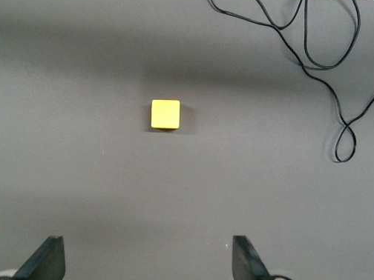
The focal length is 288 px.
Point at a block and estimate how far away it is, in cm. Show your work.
Pixel: (166, 114)
Endpoints: (165, 99), (165, 130)
Size in pixels = 130 − 99 = 31 px
Physical size ≈ 5.6 cm
Distance = focal length × physical size ÷ size in pixels = 288 × 5.6 ÷ 31 = 52.0 cm
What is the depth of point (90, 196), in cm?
57.3
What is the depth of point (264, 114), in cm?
55.6
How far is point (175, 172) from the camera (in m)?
0.56
